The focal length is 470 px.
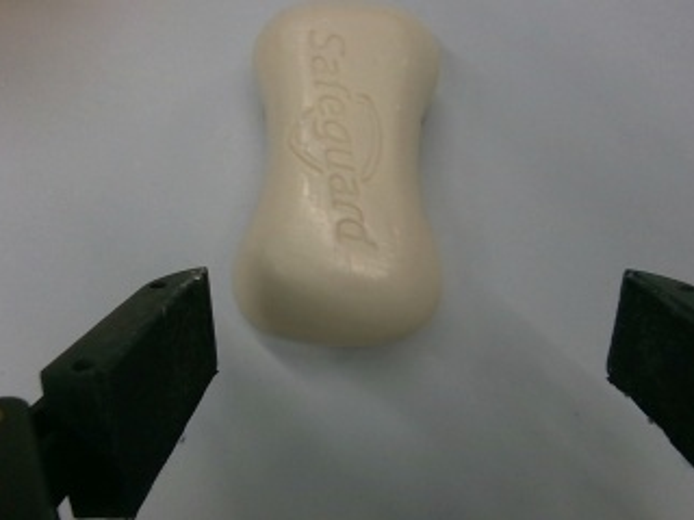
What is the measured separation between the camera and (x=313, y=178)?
0.110 m

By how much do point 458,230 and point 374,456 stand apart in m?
0.068

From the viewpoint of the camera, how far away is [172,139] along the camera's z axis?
0.147m

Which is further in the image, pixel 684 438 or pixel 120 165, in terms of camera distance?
pixel 120 165

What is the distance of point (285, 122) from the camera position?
0.380ft

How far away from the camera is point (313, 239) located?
0.107 m

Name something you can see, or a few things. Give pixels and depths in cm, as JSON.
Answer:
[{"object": "soap", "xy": [343, 180], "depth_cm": 11.0}]

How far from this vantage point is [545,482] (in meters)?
0.125

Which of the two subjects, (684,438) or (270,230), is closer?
(684,438)

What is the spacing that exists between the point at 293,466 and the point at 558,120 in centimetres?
13.1

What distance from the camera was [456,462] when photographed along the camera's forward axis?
12.6 centimetres

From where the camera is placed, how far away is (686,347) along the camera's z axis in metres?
0.072

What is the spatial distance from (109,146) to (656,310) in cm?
14.9

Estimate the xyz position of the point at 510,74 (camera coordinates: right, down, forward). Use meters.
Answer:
(0.053, -0.060, 0.151)

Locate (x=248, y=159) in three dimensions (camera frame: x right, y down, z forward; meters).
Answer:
(-0.030, -0.031, 0.145)

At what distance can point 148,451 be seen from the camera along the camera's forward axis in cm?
7.0

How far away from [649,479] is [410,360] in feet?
0.239

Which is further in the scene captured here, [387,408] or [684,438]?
[387,408]
